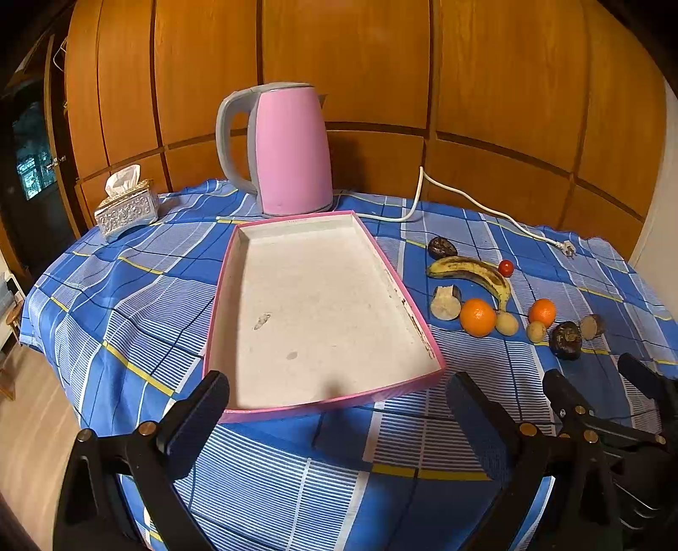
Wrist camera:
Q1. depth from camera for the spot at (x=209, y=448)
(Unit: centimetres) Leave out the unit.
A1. 16.1

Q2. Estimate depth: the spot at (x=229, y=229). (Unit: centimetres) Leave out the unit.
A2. 42.2

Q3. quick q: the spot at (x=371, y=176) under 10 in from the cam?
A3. No

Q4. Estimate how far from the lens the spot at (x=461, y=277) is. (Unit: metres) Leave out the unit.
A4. 0.320

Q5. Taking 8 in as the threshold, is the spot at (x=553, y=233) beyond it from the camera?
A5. Yes

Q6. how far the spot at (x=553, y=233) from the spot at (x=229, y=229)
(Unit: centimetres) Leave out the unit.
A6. 72.9

